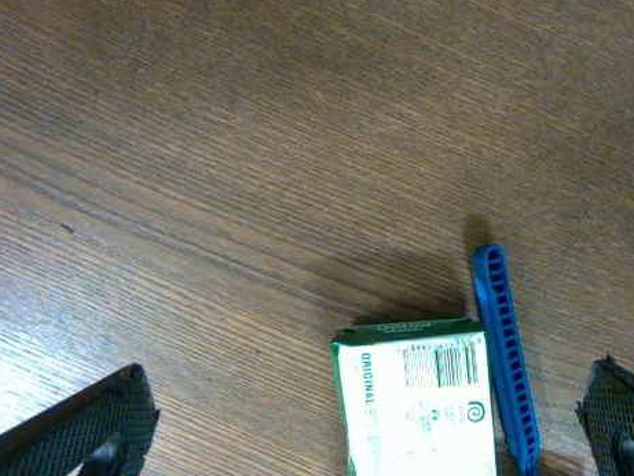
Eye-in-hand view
Q1. To back off from the blue comb-like strip, should the gripper slide right or left?
A1. Left.

Q2. is the green-and-white carton at x=413, y=374 too far away for the fingertips if they can only reach 2 inches? Return a boolean.
A2. True

Q3. In the photo, compared with the green-and-white carton at x=413, y=374, is the blue comb-like strip down or up?
A3. Up.

